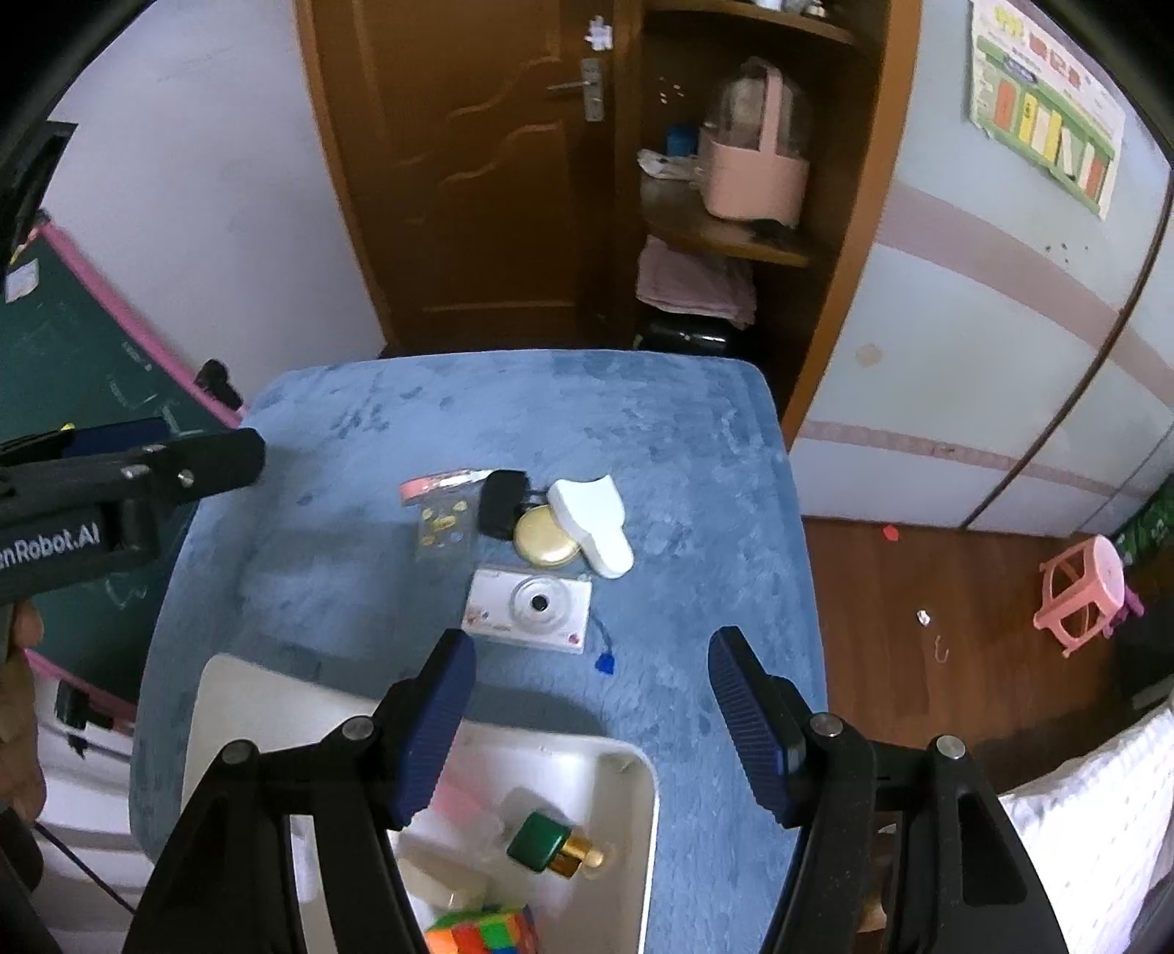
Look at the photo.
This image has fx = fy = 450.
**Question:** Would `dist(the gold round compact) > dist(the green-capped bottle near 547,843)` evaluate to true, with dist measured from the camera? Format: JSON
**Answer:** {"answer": "yes"}

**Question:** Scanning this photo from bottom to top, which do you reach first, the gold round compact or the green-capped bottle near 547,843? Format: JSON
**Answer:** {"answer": "the green-capped bottle"}

